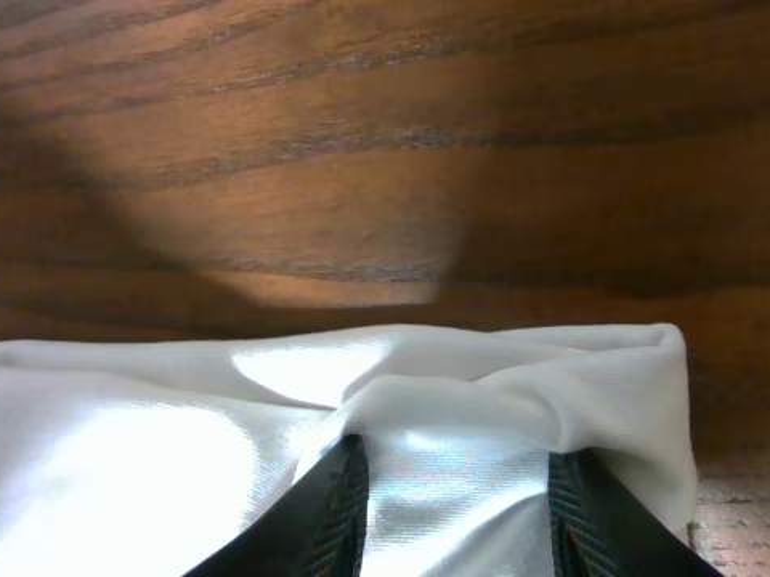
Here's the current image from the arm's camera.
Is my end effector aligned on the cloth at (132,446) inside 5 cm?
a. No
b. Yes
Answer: a
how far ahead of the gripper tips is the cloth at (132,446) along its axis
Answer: 17 mm
